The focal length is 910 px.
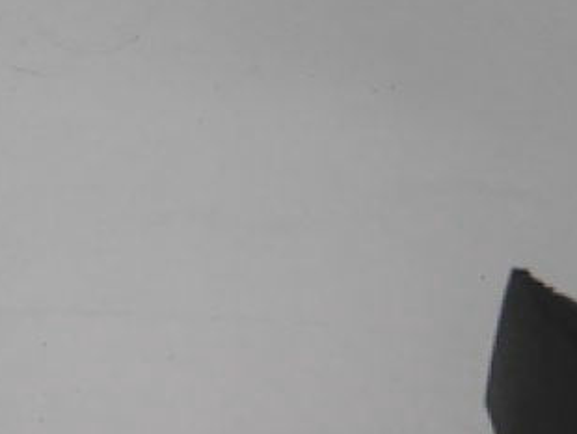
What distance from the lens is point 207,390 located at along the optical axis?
0.28m

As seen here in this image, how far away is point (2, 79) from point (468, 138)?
0.532ft

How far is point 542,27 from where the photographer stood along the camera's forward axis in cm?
33.7

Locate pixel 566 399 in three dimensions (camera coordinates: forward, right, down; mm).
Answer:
(103, 30, 19)

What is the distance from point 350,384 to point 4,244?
11.8cm

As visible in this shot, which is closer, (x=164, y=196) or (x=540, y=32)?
(x=164, y=196)

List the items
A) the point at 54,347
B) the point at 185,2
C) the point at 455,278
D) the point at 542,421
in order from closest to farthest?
the point at 542,421 < the point at 54,347 < the point at 455,278 < the point at 185,2

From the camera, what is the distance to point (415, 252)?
1.000 ft

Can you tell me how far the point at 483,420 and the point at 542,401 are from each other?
0.19 m

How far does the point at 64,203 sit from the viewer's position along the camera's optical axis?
0.30 m

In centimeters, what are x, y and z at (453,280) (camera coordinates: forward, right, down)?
(30.3, 5.3, 2.0)

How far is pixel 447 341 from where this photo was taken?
0.30 metres

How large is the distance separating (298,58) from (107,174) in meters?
0.08

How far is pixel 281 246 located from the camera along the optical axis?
300mm

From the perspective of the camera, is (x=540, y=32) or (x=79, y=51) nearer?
(x=79, y=51)

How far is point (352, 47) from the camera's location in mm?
326

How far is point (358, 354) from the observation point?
292 millimetres

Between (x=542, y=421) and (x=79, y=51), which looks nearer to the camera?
(x=542, y=421)

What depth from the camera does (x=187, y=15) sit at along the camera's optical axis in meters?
0.32

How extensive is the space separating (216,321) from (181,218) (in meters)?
0.04

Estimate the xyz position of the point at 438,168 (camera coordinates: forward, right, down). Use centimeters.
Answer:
(31.5, 5.1, -1.7)

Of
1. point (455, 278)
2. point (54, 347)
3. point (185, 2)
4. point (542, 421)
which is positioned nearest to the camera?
point (542, 421)

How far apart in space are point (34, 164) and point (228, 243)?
0.229 ft
